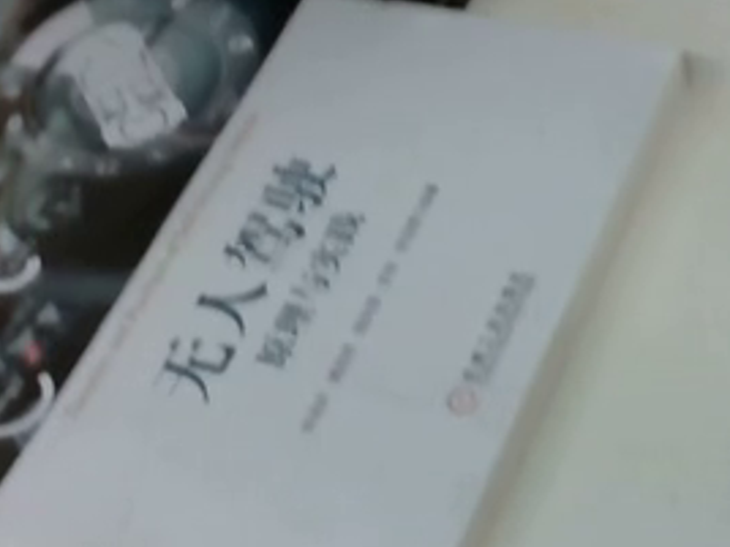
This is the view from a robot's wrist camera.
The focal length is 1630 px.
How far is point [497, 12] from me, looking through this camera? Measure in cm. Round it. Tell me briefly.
Close to 45 cm.
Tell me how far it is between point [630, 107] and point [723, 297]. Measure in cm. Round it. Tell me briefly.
6 cm
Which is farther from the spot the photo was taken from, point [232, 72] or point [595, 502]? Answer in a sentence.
The farther one is point [232, 72].
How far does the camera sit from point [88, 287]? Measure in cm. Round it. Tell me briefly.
Depth: 40 cm.
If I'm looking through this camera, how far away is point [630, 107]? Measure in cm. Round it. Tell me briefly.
Estimated at 41 cm.
